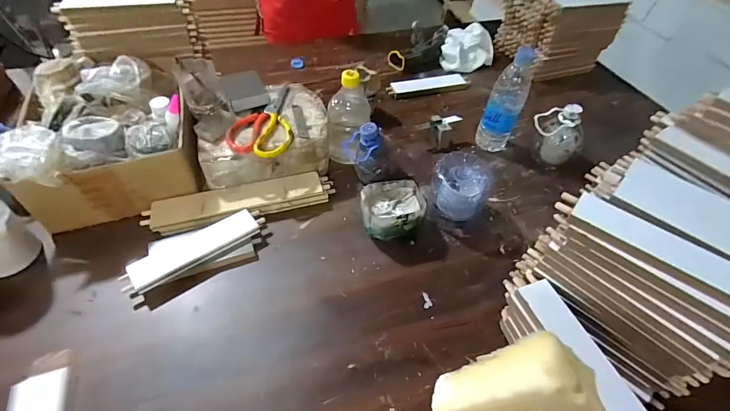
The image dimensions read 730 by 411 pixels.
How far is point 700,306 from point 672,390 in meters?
0.147

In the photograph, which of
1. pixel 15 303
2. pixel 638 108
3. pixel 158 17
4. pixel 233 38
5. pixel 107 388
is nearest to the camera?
pixel 107 388

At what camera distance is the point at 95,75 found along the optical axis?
26.02 inches

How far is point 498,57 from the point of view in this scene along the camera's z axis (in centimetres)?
105.8

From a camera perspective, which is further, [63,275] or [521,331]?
[63,275]

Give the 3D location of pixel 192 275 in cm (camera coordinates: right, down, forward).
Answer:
(-26.2, 10.7, 56.8)

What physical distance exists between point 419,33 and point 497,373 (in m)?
0.974

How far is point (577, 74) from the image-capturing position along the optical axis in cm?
102.8

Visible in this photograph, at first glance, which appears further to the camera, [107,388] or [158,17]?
[158,17]

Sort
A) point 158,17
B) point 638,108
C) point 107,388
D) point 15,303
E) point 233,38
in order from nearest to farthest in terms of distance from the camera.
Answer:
1. point 107,388
2. point 15,303
3. point 158,17
4. point 638,108
5. point 233,38

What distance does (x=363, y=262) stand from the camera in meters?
0.608

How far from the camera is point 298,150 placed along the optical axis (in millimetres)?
646

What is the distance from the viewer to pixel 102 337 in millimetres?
510

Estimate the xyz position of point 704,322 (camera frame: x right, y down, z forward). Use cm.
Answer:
(34.9, 12.0, 38.3)

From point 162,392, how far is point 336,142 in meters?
0.476

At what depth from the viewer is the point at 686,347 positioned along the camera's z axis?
405 millimetres

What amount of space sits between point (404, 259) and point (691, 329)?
1.175 feet

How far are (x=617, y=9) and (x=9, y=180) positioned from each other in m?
1.251

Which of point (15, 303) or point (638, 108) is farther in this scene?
point (638, 108)

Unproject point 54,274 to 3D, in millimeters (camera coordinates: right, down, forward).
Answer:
(-470, 104, 564)

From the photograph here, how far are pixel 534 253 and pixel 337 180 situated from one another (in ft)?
1.226

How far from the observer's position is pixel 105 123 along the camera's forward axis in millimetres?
577

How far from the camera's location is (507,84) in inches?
27.40
